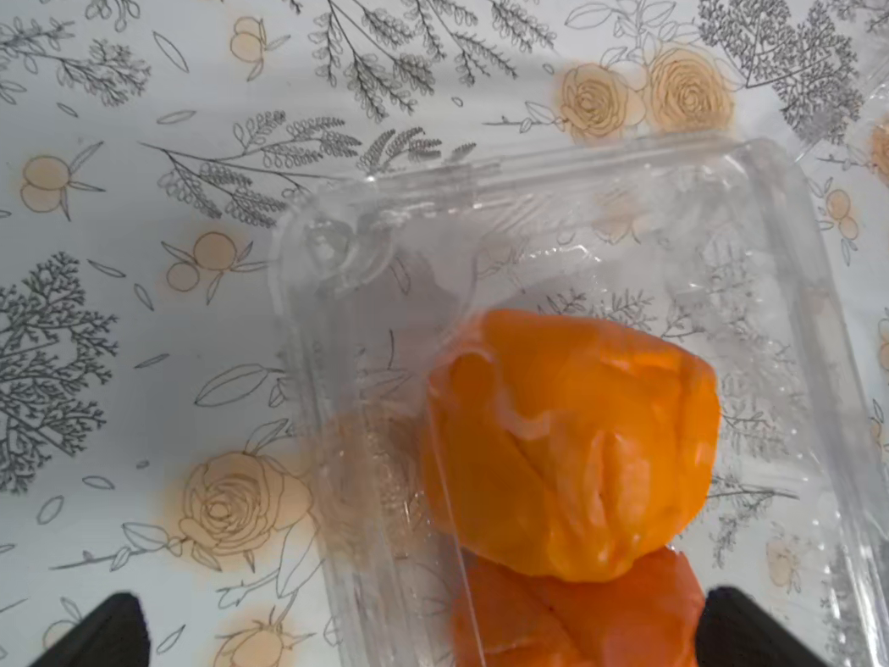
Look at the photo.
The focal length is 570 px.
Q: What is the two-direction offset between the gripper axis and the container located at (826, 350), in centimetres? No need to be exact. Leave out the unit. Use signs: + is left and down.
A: [-16, 3]
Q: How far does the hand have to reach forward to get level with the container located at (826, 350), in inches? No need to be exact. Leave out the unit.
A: 5
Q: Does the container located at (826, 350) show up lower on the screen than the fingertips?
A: no
